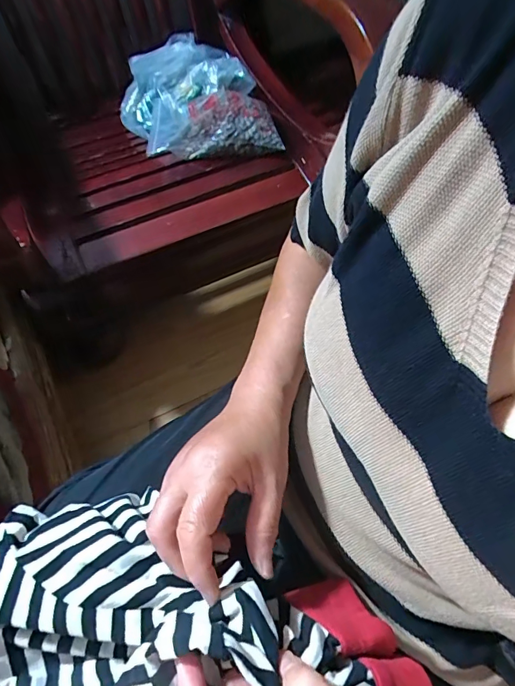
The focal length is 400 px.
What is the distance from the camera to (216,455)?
0.27m

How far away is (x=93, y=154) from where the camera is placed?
30.72 inches

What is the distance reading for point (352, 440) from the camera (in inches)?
10.38

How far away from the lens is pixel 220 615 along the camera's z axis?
0.25 meters

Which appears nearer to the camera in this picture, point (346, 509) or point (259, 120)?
point (346, 509)

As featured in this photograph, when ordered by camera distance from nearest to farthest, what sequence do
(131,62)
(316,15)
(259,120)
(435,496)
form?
(435,496) < (259,120) < (131,62) < (316,15)

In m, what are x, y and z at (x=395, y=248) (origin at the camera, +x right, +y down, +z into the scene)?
(0.076, -0.052, 0.224)

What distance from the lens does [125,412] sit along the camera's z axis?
0.83 m

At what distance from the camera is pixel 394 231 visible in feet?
0.73

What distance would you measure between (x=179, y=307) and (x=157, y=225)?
301 millimetres

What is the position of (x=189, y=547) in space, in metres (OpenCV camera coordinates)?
(-0.042, 0.125, 0.246)

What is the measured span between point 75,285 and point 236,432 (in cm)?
45.4

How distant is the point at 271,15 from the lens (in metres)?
0.78

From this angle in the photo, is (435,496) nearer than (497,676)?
Yes

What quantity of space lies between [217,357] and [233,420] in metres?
0.61

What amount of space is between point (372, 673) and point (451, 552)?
99mm

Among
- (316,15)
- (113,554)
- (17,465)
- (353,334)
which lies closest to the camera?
(353,334)

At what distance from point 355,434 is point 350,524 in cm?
9.1

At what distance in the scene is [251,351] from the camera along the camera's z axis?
0.37 meters

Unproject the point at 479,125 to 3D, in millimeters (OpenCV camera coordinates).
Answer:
(102, -100, 185)

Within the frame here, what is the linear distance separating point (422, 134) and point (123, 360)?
77.8 cm

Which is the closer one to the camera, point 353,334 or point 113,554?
point 353,334

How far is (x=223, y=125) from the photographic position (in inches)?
26.84
